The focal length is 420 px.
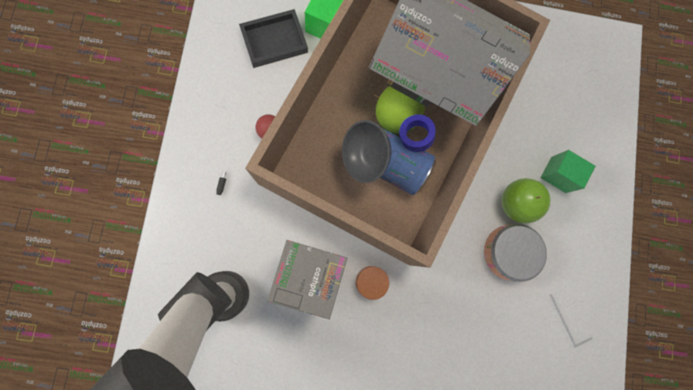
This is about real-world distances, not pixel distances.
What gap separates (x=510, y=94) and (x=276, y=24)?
37.6 centimetres

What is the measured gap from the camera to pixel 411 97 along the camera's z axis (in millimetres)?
588

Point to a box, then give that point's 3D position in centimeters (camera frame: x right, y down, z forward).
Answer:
[307, 279], at (-4.1, 8.8, 43.8)

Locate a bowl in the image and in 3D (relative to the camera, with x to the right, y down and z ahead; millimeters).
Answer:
(366, 151), at (27, -61, 583)

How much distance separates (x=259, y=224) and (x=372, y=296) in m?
0.198

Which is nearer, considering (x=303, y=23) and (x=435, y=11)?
(x=435, y=11)

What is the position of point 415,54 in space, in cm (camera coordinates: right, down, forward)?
(8.5, -17.2, 51.5)

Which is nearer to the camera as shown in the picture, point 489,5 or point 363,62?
point 489,5

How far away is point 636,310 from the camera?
136.5 centimetres

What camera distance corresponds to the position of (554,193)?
2.196ft

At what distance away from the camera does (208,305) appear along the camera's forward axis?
16.76 inches

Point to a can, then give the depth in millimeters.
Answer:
[515,252], 615 millimeters

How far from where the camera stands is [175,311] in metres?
0.365

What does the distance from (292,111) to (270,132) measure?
0.162ft

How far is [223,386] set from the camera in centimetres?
59.3

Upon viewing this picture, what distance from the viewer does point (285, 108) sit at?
1.750ft

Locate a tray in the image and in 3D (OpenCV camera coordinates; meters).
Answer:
(274,38), at (-0.115, -0.249, 0.669)

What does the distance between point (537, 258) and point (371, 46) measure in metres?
0.416

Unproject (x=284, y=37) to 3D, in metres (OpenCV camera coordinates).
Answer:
(-0.099, -0.251, 0.670)

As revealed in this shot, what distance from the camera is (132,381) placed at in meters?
0.195

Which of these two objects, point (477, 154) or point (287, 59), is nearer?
point (477, 154)
